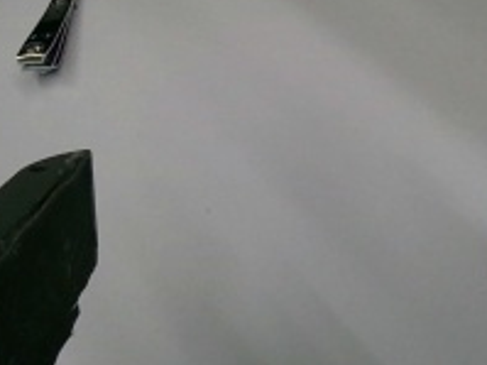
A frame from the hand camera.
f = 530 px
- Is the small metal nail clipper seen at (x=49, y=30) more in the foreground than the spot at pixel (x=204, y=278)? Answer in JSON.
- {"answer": false}
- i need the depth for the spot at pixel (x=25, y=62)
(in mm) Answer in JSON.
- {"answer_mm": 200}
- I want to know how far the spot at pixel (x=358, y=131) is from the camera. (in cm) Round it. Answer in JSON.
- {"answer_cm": 18}
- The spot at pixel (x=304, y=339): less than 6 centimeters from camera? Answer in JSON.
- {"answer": false}
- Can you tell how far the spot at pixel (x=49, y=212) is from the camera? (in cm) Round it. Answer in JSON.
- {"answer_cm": 8}
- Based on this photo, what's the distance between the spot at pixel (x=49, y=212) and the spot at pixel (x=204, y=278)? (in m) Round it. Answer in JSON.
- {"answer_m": 0.08}
